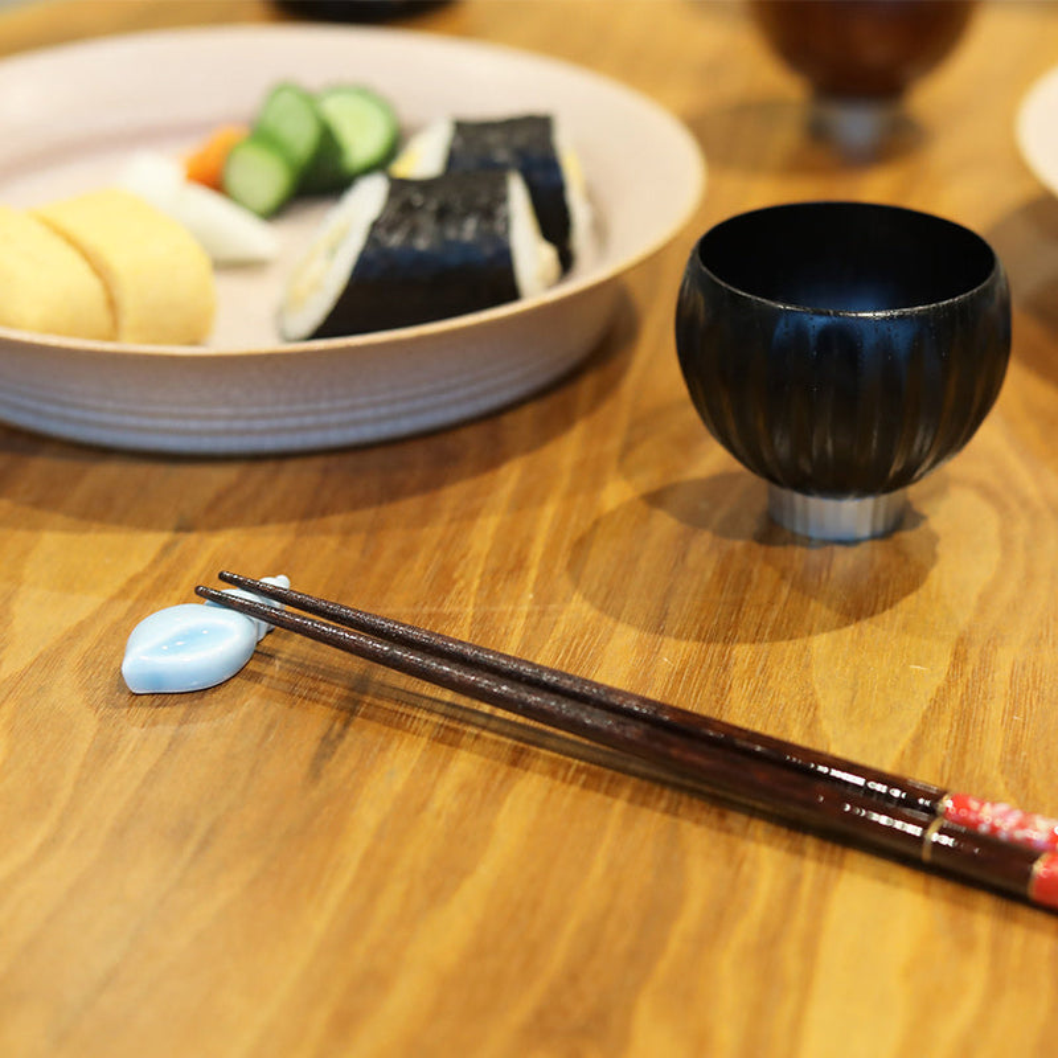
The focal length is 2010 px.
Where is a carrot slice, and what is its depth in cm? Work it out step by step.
Position in the image: (213, 155)
Opposite edges: (195, 181), (238, 124)
Apparent size = sqrt((238 - 195)**2 + (181 - 124)**2) = 71 px
Actual size ~ 2.2 cm
Depth = focal length * actual size / apparent size = 2010 * 2.2 / 71 = 62.3 cm
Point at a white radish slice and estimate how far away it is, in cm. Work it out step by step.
Position in the image: (201, 210)
Opposite edges: (128, 163), (273, 259)
Apparent size = sqrt((273 - 128)**2 + (259 - 163)**2) = 174 px
Actual size ~ 4.9 cm
Depth = focal length * actual size / apparent size = 2010 * 4.9 / 174 = 56.6 cm
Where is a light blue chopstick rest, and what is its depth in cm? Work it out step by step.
Position in the image: (192, 646)
Opposite edges: (122, 673), (288, 586)
Apparent size = sqrt((288 - 122)**2 + (673 - 586)**2) = 187 px
Actual size ~ 3.9 cm
Depth = focal length * actual size / apparent size = 2010 * 3.9 / 187 = 41.9 cm
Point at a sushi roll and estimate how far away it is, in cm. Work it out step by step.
Position in the image: (417, 254)
Opposite edges: (284, 294), (536, 220)
Apparent size = sqrt((536 - 284)**2 + (294 - 220)**2) = 263 px
Actual size ~ 6.5 cm
Depth = focal length * actual size / apparent size = 2010 * 6.5 / 263 = 49.7 cm
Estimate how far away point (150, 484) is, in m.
0.483
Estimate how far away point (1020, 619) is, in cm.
43.2
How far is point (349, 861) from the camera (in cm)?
38.3
